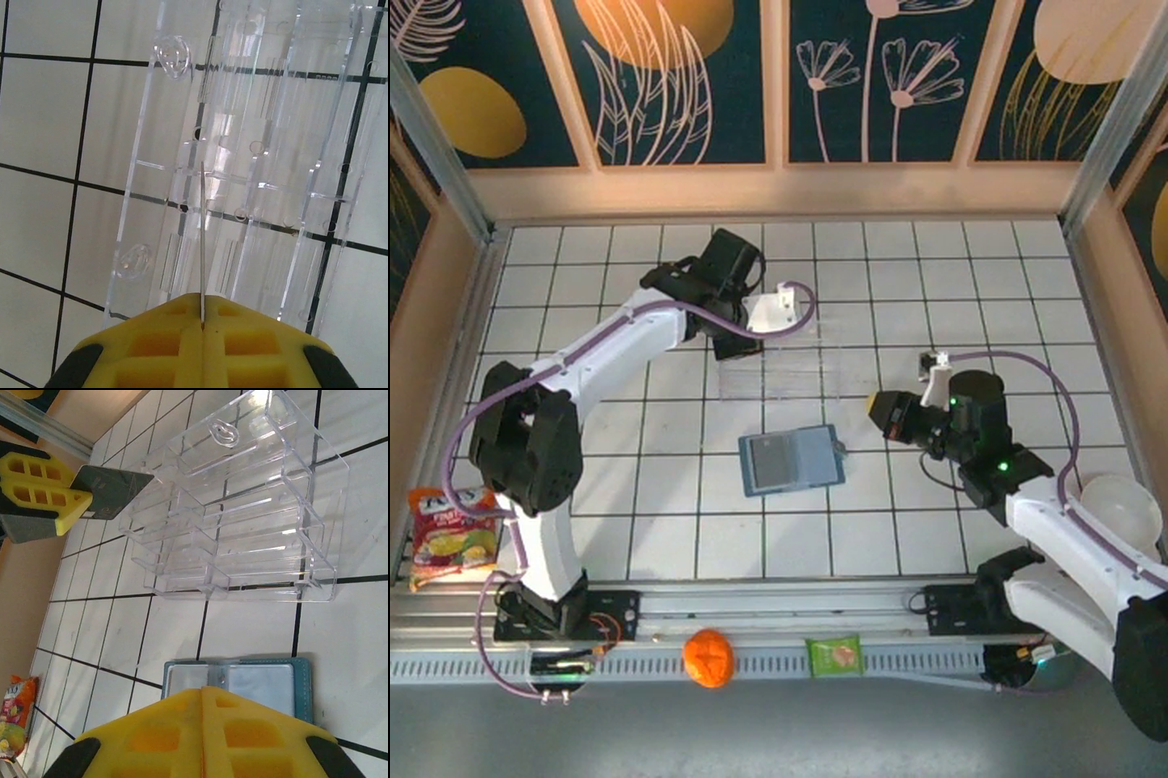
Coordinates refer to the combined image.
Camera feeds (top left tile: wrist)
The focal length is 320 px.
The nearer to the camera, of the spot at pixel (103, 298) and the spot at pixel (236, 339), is the spot at pixel (236, 339).
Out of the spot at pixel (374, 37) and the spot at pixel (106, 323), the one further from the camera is the spot at pixel (106, 323).
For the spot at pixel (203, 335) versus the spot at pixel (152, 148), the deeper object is the spot at pixel (152, 148).
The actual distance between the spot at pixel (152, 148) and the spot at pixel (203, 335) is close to 18.8 cm.
